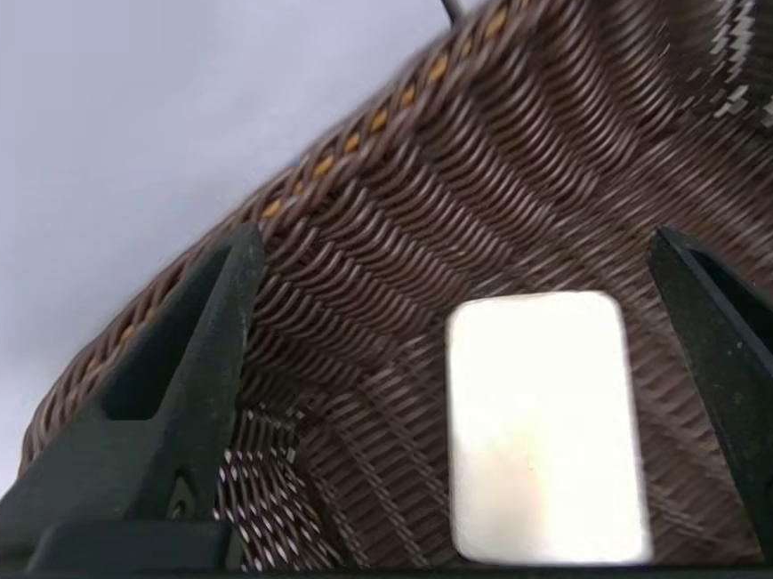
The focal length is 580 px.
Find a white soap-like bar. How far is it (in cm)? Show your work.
Pixel: (547, 429)
Endpoints: (448, 432), (637, 426)
Span in the image = sqrt((637 - 448)^2 + (432 - 426)^2) = 189 px
Actual span: about 6.0 cm
Depth = focal length * actual span / span in the image = 580 * 6.0 / 189 = 18.4 cm
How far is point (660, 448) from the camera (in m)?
0.201
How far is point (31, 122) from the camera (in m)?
0.132
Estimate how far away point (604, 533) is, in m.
0.171
